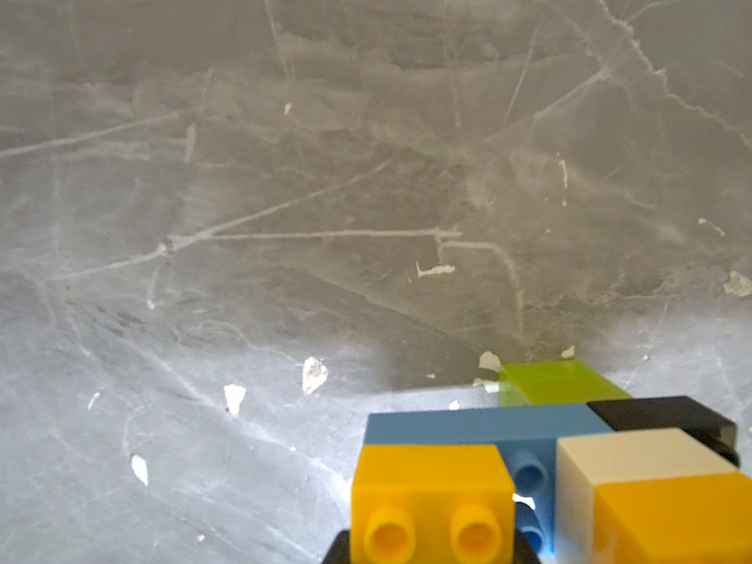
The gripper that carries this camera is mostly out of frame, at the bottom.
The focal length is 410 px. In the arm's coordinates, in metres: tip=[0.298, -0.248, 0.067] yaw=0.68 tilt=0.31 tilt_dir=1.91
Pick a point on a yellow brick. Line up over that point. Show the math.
Yellow brick: at (433, 496)
Spot straight below the gripper: (423, 554)
Offset right in the image ≈ 0.001 m
Offset up in the image ≈ 0.021 m
Image right, in the arm's axes = (cos(yaw), sin(yaw)) = (cos(0.68), sin(0.68)) = (0.778, 0.629)
Image up, in the arm's axes = (-sin(yaw), cos(yaw)) = (-0.629, 0.778)
Move = offset right * image right + offset up * image up = 0.001 * (0.778, 0.629) + 0.021 * (-0.629, 0.778) = (-0.012, 0.017) m
Goal = tip + move = (0.298, -0.248) + (-0.012, 0.017) = (0.286, -0.231) m
Distance to move = sqrt((-0.012)^2 + 0.017^2) = 0.021 m
Already lined up (within 0.02 m)? 0.021 >= 0.02, so no
